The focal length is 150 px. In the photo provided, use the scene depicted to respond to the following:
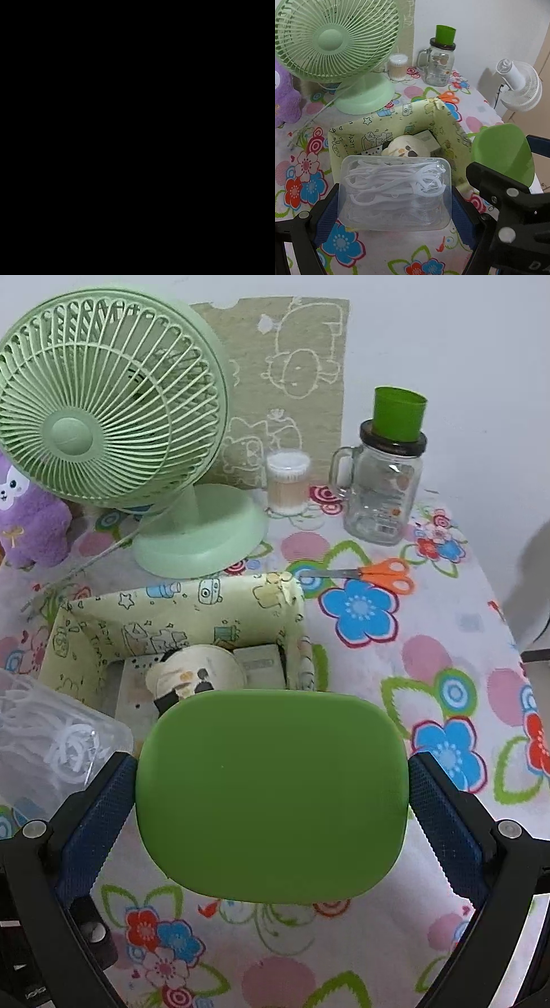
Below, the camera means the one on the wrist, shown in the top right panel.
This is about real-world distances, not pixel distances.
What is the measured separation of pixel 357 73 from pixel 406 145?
162 mm

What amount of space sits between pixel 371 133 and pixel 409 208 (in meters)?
0.157

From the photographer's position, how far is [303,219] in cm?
5.4

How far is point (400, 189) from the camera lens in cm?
10.4

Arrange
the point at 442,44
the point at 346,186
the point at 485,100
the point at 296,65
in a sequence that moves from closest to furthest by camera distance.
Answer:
1. the point at 346,186
2. the point at 296,65
3. the point at 442,44
4. the point at 485,100

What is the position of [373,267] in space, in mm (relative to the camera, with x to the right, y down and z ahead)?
(-57, 220, 166)

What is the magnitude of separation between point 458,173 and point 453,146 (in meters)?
0.047

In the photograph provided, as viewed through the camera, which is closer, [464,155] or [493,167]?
[493,167]

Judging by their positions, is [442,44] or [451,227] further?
[442,44]

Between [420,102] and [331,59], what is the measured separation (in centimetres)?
16.0

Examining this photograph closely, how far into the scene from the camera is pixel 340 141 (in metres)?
0.209

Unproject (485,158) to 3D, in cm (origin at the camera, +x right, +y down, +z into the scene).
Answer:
(5.8, 1.5, 10.4)

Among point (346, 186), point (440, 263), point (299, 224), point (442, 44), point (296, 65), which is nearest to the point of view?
point (299, 224)

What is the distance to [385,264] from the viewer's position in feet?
0.567

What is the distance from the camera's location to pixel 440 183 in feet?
0.351

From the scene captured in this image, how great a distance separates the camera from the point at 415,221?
10.0 centimetres

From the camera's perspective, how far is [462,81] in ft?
1.538

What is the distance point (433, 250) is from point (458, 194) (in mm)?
182

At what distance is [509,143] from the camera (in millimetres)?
115

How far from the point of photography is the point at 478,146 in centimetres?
10.8

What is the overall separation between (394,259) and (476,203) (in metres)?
0.185

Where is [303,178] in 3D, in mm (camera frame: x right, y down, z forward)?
(-229, 85, 236)

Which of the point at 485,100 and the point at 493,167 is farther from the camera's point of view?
the point at 485,100
